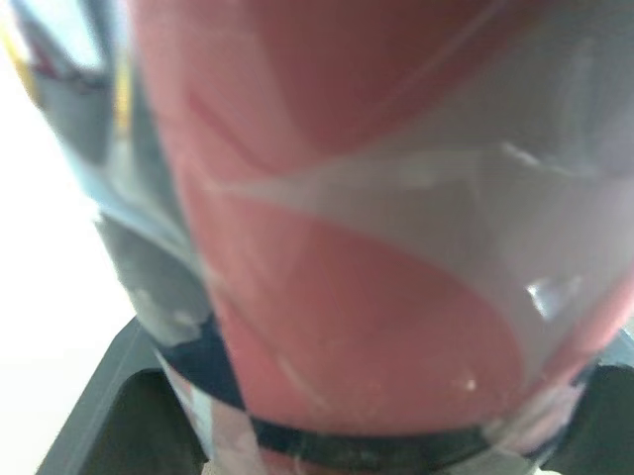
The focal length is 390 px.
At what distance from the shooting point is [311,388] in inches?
2.56

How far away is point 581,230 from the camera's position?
0.06 m

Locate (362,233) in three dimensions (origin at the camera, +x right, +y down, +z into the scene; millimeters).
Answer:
(6, -1, 56)

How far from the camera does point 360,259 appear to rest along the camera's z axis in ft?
0.18

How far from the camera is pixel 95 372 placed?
0.206 feet

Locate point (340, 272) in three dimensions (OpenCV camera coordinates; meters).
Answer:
(0.003, 0.005, 0.054)

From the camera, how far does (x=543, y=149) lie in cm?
5.3

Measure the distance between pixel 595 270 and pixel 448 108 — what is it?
4.1 centimetres

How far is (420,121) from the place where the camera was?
0.06 meters

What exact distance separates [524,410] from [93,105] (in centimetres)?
8.4

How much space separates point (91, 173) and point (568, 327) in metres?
0.08

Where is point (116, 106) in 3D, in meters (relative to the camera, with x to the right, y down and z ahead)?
(-0.032, -0.021, 0.061)

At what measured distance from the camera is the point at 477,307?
57 mm

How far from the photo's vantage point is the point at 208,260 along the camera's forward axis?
5.9 cm

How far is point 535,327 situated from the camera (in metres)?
0.06

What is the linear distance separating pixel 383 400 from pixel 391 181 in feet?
0.13

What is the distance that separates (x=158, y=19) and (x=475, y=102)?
0.140ft
